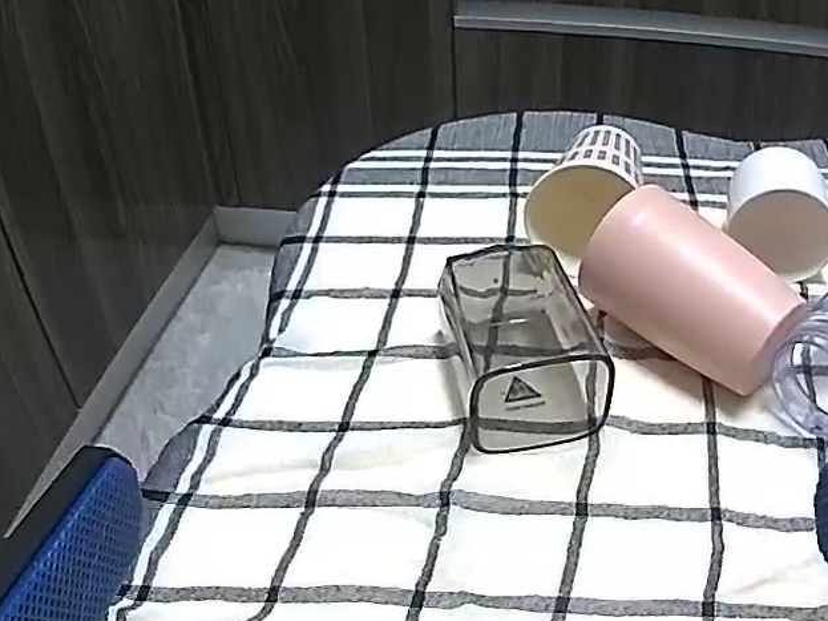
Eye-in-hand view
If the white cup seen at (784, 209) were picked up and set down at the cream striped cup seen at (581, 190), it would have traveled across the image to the left.
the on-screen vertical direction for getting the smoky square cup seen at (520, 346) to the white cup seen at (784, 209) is up
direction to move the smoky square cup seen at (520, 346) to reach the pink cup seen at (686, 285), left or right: right
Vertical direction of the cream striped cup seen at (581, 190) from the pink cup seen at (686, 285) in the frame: up
